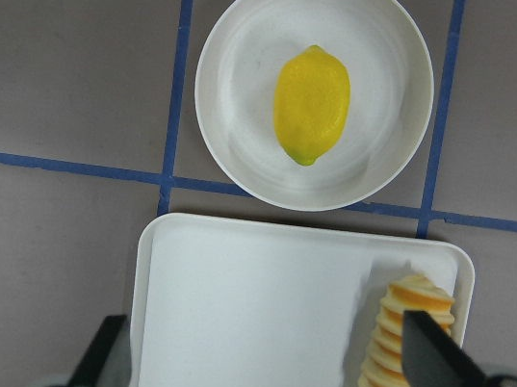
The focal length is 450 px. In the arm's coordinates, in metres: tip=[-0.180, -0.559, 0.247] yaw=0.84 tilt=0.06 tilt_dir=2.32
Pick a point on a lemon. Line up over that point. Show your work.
Lemon: pixel (312, 91)
Spot straight below the gripper: (242, 211)
Error right in the picture ≈ 0.052 m
Error up in the picture ≈ 0.101 m
Picture right, in the arm's axes = (cos(yaw), sin(yaw)) = (cos(0.84), sin(0.84)) = (0.667, 0.745)
Picture up, in the arm's axes = (-sin(yaw), cos(yaw)) = (-0.745, 0.667)
Move = error right · picture right + error up · picture up = 0.052 · (0.667, 0.745) + 0.101 · (-0.745, 0.667) = (-0.041, 0.106) m
New position = tip + move = (-0.180, -0.559) + (-0.041, 0.106) = (-0.221, -0.453) m
Distance to move = √((-0.041)² + 0.106²) = 0.114 m
Lined up already (within 0.02 m)? 0.114 ≥ 0.02, so no
